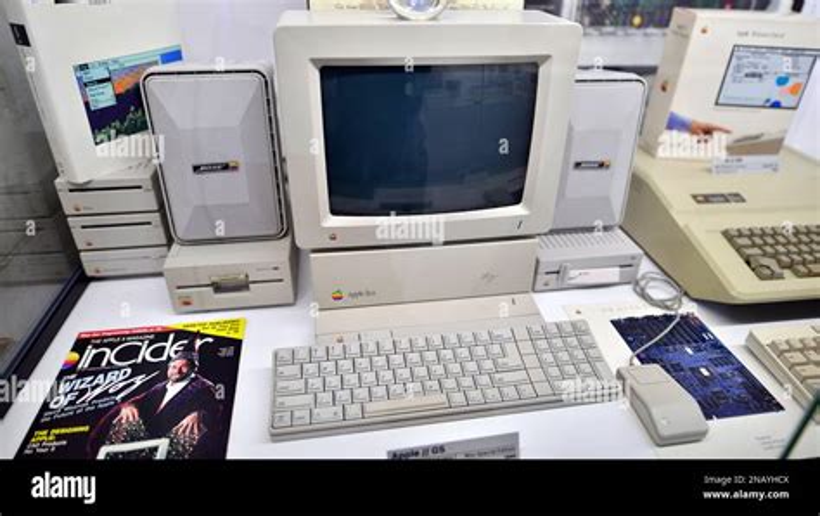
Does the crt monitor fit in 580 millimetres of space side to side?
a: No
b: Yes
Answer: b
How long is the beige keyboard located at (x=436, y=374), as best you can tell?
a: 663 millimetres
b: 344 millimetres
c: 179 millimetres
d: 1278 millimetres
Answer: b
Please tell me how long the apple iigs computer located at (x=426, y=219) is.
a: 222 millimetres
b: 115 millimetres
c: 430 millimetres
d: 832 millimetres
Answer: c
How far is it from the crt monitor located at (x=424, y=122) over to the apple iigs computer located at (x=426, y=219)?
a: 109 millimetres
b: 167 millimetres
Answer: a
